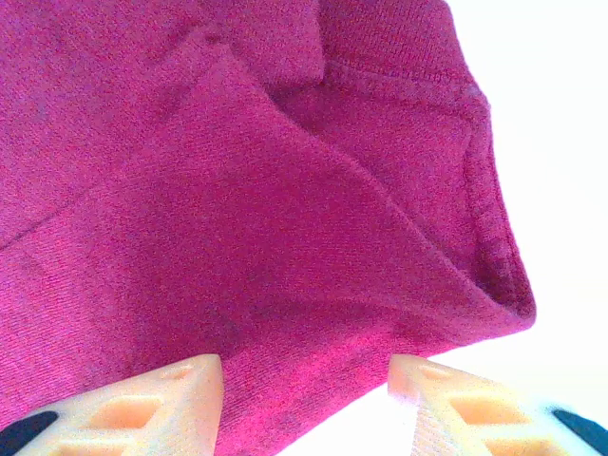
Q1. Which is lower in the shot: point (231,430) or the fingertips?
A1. point (231,430)

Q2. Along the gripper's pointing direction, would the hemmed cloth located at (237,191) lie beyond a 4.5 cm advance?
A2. nope

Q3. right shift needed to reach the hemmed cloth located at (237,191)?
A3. nope

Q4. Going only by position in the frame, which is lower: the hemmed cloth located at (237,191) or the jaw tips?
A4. the jaw tips

